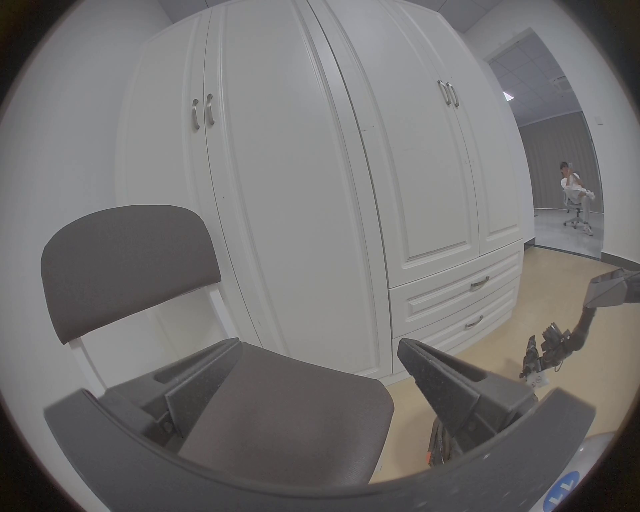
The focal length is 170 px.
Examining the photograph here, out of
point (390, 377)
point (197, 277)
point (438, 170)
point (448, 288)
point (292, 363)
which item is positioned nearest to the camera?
point (292, 363)

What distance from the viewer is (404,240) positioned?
1.476ft

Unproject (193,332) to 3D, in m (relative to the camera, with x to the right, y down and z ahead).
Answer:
(-0.393, 0.237, 0.440)

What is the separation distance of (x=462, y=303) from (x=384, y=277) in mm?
370

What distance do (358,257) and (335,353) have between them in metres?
0.313

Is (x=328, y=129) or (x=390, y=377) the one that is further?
(x=390, y=377)

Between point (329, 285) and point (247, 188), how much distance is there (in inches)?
12.83

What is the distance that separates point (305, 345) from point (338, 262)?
10.62 inches

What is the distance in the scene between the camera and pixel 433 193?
432 millimetres

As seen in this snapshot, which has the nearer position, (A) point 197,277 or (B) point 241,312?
(A) point 197,277

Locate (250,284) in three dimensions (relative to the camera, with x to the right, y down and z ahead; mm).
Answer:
(-180, 74, 436)

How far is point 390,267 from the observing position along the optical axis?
1.509ft

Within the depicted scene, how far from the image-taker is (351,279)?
1.496 ft

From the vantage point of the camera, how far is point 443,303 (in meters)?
0.504

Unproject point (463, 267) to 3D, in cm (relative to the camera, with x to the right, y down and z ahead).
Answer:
(49.3, 3.7, 48.1)

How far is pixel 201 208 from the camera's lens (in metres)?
0.388

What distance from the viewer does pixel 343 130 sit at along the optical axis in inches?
15.05

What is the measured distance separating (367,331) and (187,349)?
59.7 centimetres

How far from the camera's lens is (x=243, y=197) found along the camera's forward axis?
394 millimetres

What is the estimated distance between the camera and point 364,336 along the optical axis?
1.625ft

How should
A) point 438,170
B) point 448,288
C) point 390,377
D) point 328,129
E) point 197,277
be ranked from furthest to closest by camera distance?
1. point 390,377
2. point 448,288
3. point 438,170
4. point 328,129
5. point 197,277

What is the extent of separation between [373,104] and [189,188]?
1.806 feet

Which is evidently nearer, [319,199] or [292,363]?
[292,363]
